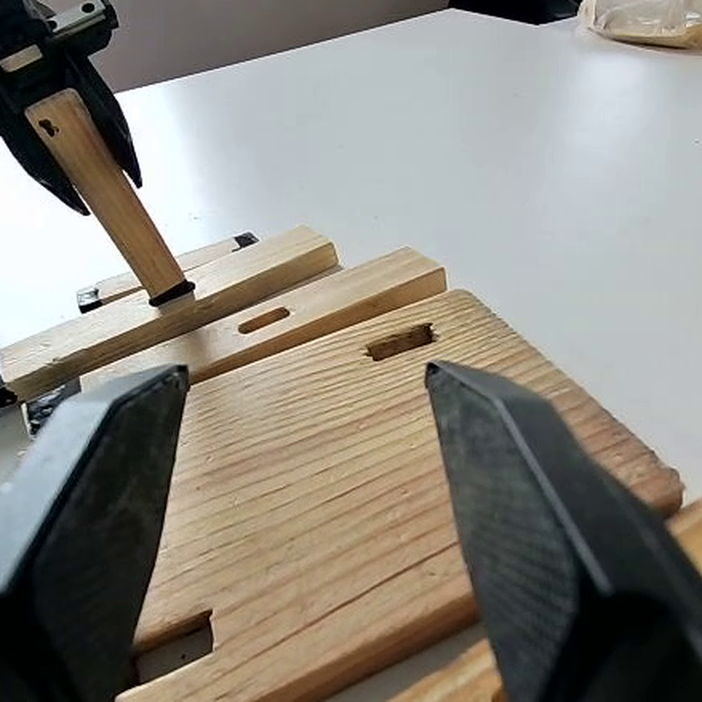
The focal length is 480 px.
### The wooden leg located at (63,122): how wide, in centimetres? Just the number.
2.3

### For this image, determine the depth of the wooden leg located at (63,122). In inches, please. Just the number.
9.0

